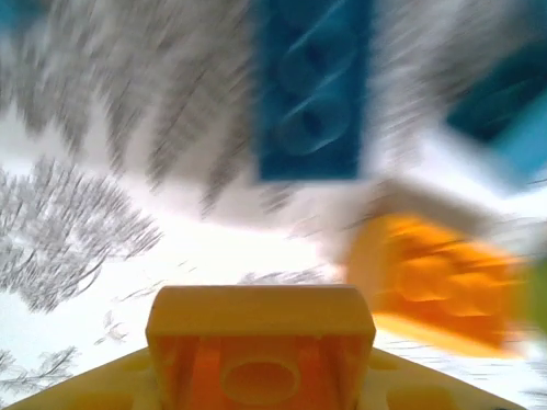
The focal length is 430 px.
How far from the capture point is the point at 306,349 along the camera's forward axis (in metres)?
0.066

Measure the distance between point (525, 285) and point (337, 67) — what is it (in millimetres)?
113

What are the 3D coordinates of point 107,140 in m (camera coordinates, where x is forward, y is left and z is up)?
(0.130, 0.051, 0.020)

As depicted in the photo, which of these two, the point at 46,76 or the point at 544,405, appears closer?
the point at 46,76

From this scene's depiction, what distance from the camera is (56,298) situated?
151mm

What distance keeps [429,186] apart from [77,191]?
11.6 centimetres

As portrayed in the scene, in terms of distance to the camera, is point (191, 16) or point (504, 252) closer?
point (191, 16)

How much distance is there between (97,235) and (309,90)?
0.086 metres

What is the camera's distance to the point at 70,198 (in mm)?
136

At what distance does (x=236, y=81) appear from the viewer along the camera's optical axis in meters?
0.126

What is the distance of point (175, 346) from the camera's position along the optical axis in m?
0.062

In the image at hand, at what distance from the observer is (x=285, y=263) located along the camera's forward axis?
153 millimetres

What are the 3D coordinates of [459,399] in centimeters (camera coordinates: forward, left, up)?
(6.7, -2.9, -3.0)

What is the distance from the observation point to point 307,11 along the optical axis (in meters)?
0.100

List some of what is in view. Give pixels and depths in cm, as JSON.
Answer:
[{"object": "long blue brick", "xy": [315, 67], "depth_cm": 10.6}, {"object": "loose orange brick", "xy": [432, 281], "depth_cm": 13.0}, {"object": "orange-yellow brick", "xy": [260, 330], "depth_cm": 5.9}]

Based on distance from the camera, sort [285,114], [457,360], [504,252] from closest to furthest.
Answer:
[285,114], [504,252], [457,360]

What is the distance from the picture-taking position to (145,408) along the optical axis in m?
0.064

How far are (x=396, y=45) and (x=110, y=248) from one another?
0.112 m
